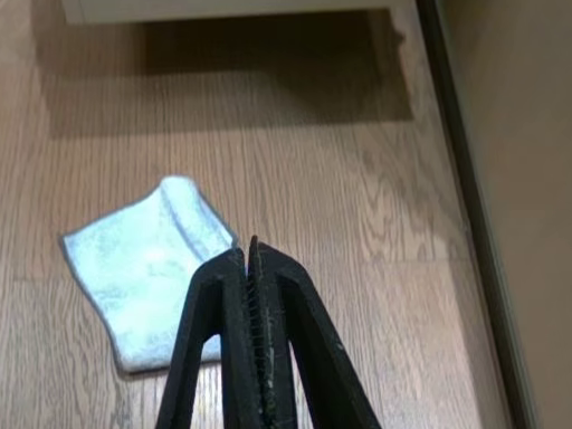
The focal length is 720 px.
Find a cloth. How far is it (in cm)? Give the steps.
Location: (135, 255)
Endpoints: (98, 311), (231, 234)
Apparent span = sqrt((231 - 98)^2 + (311 - 234)^2) = 154 px
Actual span: about 16.2 cm
Depth = focal length * actual span / apparent span = 720 * 16.2 / 154 = 75.7 cm
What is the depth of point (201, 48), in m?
0.902
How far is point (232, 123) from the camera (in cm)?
85.5
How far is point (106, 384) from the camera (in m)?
0.730
